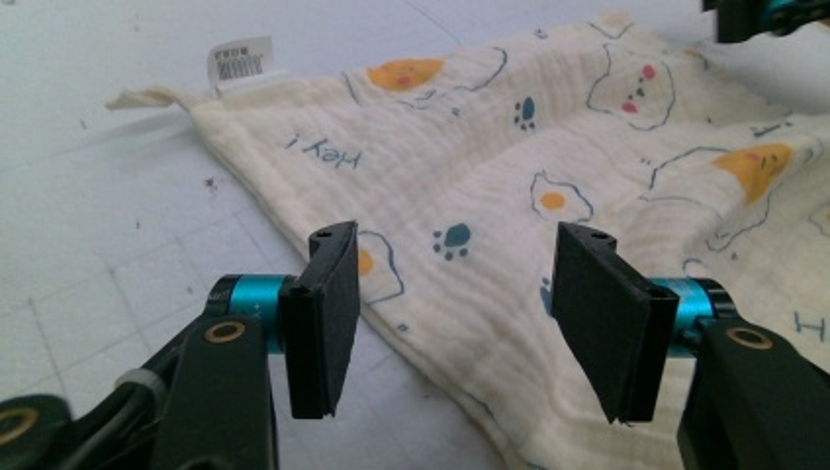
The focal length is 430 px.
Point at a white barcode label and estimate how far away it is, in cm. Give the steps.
Location: (239, 59)
Opposite edges: (208, 68), (270, 51)
Size in the image = √((270 − 208)² + (68 − 51)²) = 64 px
True size ≈ 3.1 cm
Distance = focal length × true size ÷ size in the image = 430 × 3.1 ÷ 64 = 20.8 cm
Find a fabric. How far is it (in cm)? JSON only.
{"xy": [578, 122], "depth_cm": 21.7}
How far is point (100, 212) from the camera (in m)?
0.139
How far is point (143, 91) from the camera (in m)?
0.175
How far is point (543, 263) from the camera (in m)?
0.158
